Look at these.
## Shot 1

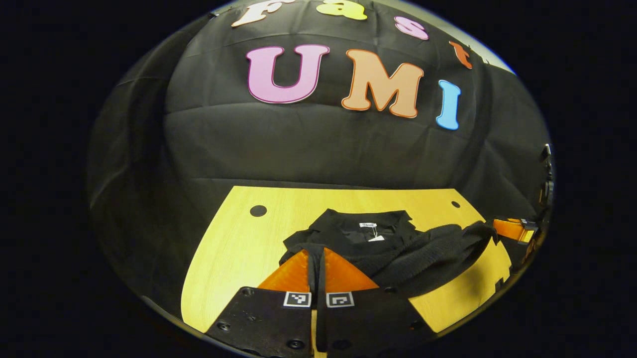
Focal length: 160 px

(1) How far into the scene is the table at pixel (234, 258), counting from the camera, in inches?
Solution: About 11.3 inches
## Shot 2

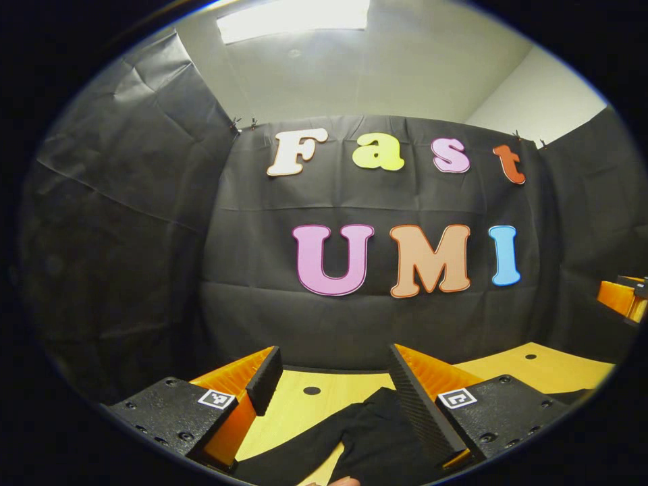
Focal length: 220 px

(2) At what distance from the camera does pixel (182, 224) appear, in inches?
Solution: About 26.6 inches
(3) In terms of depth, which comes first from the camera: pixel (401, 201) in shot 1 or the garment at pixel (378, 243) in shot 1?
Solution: The garment at pixel (378, 243) in shot 1
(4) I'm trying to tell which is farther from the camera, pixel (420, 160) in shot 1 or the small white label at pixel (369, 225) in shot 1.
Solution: Pixel (420, 160) in shot 1
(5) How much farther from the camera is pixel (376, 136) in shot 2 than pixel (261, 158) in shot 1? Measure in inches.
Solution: 12.0 inches
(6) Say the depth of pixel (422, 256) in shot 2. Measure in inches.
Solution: About 28.1 inches
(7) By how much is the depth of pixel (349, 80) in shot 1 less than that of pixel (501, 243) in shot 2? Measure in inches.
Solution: 9.1 inches
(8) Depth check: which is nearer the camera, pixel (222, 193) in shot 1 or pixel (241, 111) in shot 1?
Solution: Pixel (241, 111) in shot 1
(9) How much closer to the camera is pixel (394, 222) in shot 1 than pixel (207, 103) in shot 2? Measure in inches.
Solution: 9.6 inches
